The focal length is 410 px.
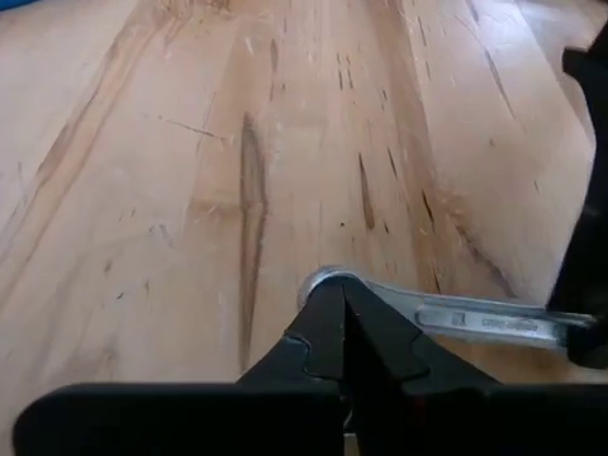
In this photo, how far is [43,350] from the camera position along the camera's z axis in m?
0.096

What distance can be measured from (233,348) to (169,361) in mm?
16

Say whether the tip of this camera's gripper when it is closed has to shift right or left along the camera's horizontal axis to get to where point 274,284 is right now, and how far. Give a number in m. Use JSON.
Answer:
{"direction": "left", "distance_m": 0.019}

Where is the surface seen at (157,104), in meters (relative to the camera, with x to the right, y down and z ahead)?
(-0.052, -0.044, 0.146)

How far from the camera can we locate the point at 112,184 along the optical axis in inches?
4.89

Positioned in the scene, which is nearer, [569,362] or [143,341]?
[143,341]

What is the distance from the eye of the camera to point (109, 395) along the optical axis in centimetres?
3.5

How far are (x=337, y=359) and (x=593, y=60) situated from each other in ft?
0.305

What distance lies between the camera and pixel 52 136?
0.129 metres

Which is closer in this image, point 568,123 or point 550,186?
point 550,186

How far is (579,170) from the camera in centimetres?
17.9

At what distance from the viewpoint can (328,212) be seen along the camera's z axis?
13.6 cm

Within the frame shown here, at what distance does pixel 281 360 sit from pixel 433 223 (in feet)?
0.313

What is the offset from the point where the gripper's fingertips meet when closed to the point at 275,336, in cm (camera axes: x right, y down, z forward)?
(-1.8, 0.9, 0.0)

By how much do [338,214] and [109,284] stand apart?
7.2 cm

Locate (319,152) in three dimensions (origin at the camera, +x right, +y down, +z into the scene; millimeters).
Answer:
(6, -27, 150)

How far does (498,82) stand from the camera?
203 mm

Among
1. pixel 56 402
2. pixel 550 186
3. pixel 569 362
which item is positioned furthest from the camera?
pixel 550 186

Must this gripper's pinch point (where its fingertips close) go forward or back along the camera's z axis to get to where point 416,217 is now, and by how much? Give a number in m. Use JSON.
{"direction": "forward", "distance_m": 0.034}

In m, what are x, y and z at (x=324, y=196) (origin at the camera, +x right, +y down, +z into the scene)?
(0.007, -0.010, 0.139)

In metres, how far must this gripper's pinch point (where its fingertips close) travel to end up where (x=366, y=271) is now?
0.021

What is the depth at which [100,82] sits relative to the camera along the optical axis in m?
0.145

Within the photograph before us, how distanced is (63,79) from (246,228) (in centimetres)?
8.6

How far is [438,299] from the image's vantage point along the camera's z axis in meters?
0.114

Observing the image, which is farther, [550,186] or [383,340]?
[550,186]

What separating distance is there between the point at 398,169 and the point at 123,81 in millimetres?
105

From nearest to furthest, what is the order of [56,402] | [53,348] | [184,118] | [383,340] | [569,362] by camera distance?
[56,402], [383,340], [53,348], [569,362], [184,118]
